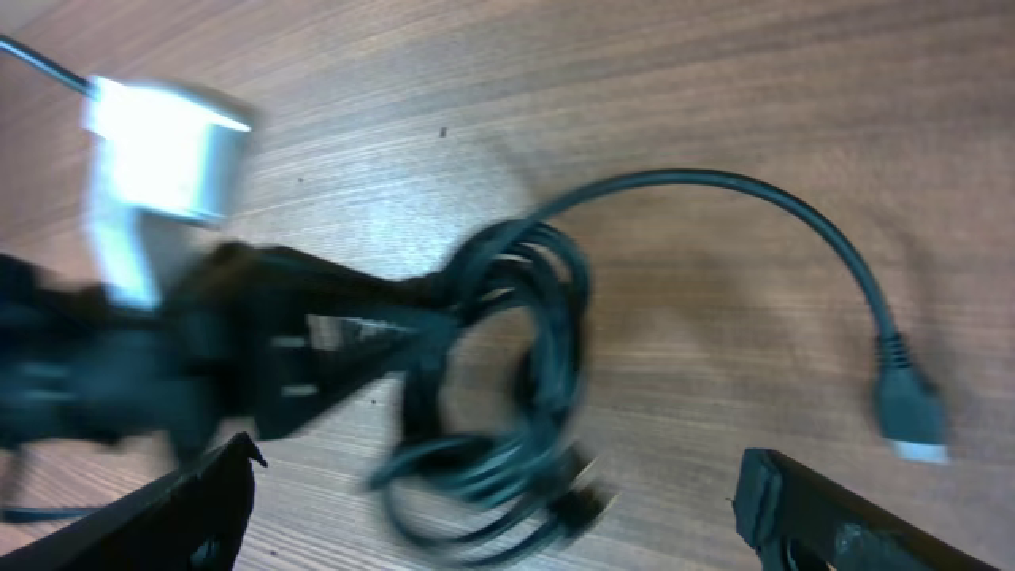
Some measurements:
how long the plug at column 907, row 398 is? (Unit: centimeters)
4.6 centimeters
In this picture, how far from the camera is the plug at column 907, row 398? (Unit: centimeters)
19.8 centimeters
